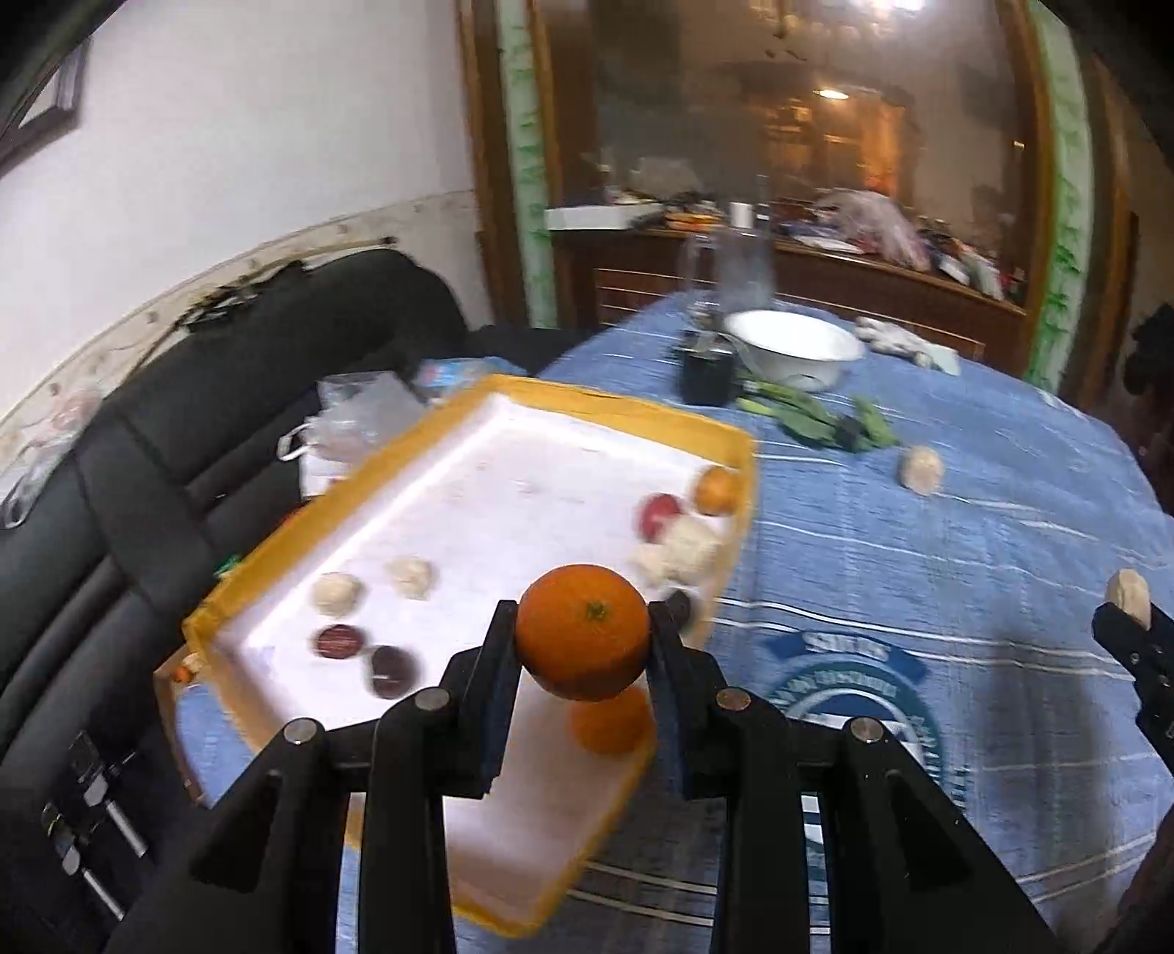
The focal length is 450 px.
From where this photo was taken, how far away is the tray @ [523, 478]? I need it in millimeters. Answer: 329 millimeters
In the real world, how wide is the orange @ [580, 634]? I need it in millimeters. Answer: 31 millimeters
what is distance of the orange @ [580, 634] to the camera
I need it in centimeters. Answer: 9.7 centimeters
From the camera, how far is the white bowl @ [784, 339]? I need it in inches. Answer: 18.3 inches
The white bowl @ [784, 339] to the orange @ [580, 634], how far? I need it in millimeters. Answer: 484 millimeters
